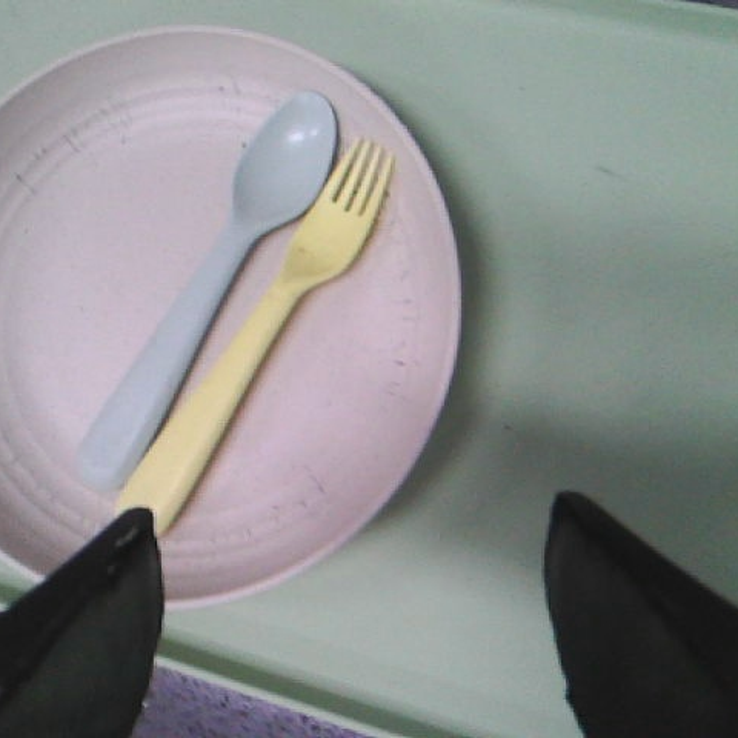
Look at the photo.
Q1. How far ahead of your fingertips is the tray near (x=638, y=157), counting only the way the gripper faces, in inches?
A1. 7 in

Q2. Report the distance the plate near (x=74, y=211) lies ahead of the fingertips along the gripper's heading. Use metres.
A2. 0.19 m

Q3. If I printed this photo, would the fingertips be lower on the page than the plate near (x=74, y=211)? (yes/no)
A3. yes

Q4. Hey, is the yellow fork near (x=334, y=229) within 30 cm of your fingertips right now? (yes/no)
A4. yes

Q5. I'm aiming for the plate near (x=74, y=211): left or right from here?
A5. left

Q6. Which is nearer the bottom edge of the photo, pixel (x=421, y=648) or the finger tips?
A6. pixel (x=421, y=648)

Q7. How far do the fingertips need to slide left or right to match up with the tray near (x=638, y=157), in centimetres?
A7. right 10 cm

